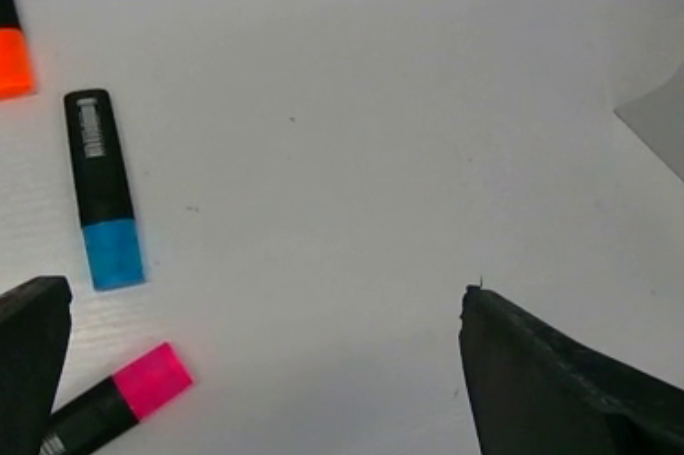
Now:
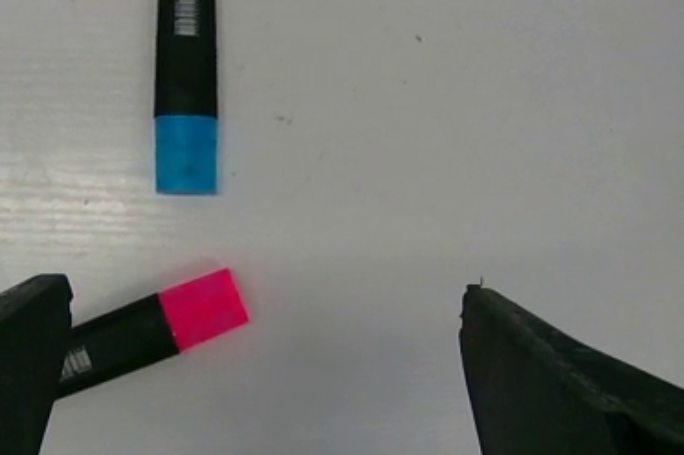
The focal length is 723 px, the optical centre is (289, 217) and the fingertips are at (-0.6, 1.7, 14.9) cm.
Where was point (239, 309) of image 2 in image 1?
[183, 374]
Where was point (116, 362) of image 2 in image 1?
[84, 441]
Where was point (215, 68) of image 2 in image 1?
[126, 178]
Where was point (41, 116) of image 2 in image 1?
out of view
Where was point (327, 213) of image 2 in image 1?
[244, 280]
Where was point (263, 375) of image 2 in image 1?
[216, 429]
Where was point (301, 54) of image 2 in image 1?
[197, 152]
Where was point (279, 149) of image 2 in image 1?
[193, 234]
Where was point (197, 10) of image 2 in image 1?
[101, 134]
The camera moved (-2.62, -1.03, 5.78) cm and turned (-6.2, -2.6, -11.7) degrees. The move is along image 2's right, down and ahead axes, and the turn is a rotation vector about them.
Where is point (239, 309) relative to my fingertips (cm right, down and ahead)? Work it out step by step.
In image 1: (183, 374)
Lens distortion: small
Corrected for the turn = (183, 374) rotated by (6.2, 2.6, 11.7) degrees = (196, 273)
Disparity in x = 196 − 239 = -43 px
Pixels from centre = 196 − 289 = -93 px
Depth = (focal length × move right − pixels from centre × move ahead) / disparity = (723 × (-2.62) − (-93) × 5.78) / (-43) = (-1894.26 − (-537.54)) / (-43) = -1356.72 / (-43) = 31.6 cm
Right of the camera = (x − centre x) × depth / focal length = (239 − 289) × 31.6 / 723 = -2.2 cm
Down from the camera = (y − centre y) × depth / focal length = (309 − 217) × 31.6 / 723 = 4.0 cm
Offset = (right, down, depth) − fingertips = (-2.2, 4.0, 31.6) − (-0.6, 1.7, 14.9) = (-1.6, 2.3, 16.7) cm
Between the fingers? no
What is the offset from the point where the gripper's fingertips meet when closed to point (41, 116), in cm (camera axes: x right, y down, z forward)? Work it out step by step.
In image 1: out of view, so can't triangulate
Estimated depth ≈ 30.6 cm
Right of the camera = (x − centre x) × depth / focal length = (41 − 289) × 30.6 / 723 = -10.5 cm
Down from the camera = (y − centre y) × depth / focal length = (116 − 217) × 30.6 / 723 = -4.3 cm
Offset = (right, down, depth) − fingertips = (-10.5, -4.3, 30.6) − (-0.6, 1.7, 14.9) = (-9.9, -6.0, 15.7) cm
Between the fingers? no
